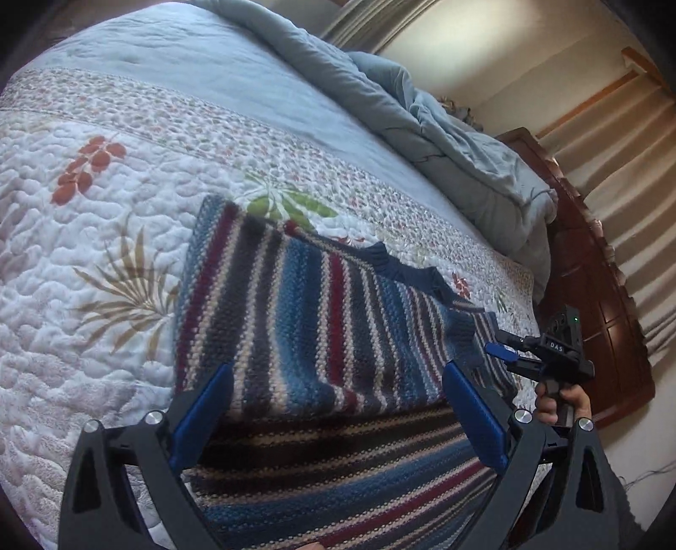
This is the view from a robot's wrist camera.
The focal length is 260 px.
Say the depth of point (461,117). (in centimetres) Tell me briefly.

About 134.0 cm.

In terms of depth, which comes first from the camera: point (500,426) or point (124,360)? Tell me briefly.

Point (500,426) is in front.

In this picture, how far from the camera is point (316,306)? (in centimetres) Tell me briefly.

21.0 cm.

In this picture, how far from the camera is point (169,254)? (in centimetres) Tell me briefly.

It's roughly 16.7 cm from the lens.

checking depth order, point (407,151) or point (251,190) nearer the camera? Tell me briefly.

Point (251,190), I think.

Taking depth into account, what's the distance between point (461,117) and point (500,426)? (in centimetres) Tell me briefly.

Around 192.6 cm, point to point.

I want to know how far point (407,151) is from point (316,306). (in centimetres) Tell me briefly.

Somewhere around 67.1 cm.

